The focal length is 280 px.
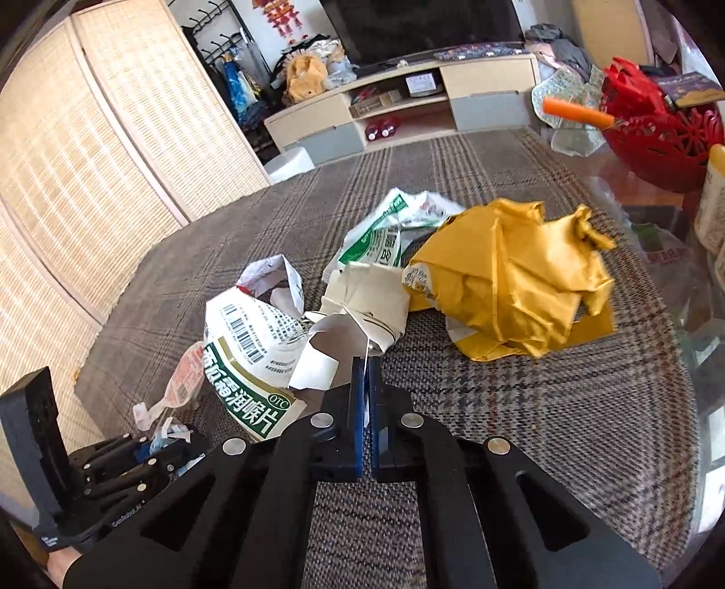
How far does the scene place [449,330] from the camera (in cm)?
16.6

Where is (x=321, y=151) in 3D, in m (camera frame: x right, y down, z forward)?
(-0.224, -0.825, 1.405)

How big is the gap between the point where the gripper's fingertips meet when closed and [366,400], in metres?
0.04

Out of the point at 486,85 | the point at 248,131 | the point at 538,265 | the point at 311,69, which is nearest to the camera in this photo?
the point at 538,265

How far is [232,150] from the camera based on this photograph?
0.95 metres

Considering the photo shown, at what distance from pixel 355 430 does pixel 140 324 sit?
0.49 m

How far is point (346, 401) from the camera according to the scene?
91 millimetres

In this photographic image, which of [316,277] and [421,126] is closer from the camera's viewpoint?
[316,277]

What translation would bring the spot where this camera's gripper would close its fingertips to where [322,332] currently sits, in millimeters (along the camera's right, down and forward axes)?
(-20, -20, 5)

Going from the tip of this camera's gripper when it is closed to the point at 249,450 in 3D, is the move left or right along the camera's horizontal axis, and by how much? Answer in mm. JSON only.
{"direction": "left", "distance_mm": 32}

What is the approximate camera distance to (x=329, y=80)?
1111 mm

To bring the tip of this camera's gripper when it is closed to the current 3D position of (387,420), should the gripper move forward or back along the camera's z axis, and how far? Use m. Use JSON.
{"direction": "back", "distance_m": 0.049}

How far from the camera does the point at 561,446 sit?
0.328 feet

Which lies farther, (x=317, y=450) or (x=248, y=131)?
(x=248, y=131)

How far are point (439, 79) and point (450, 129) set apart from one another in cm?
28.3

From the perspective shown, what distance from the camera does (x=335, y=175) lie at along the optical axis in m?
0.42

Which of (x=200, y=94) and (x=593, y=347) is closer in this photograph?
(x=593, y=347)

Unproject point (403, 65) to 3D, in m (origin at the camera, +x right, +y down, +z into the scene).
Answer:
(0.230, -1.278, 1.119)

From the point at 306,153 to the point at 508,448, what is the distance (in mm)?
1552

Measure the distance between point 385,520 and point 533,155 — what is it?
0.39 meters

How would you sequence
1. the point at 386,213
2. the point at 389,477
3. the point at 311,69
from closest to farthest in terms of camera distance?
the point at 389,477, the point at 386,213, the point at 311,69

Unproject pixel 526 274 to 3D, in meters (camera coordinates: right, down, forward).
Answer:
(0.061, -0.009, 0.090)

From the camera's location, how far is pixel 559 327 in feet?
0.28

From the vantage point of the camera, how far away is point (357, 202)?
12.76 inches

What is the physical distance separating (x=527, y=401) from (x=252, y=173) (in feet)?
4.12

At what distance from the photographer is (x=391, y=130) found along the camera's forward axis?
133.0 cm

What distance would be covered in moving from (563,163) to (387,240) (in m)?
0.25
